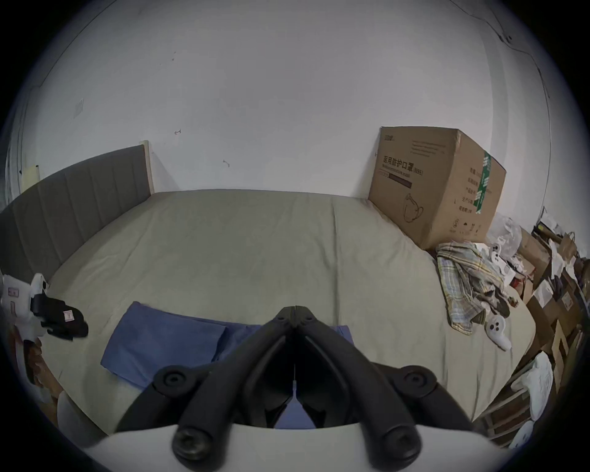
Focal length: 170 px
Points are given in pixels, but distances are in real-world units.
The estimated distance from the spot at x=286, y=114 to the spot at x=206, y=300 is 96.4 cm.
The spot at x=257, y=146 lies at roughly 90.1 cm from the camera.
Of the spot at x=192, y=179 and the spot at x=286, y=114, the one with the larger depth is the spot at x=192, y=179.
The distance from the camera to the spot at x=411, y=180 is 65.9 cm.
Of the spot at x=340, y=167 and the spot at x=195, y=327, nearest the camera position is the spot at x=195, y=327.
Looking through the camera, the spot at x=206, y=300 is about 31.7 cm away.
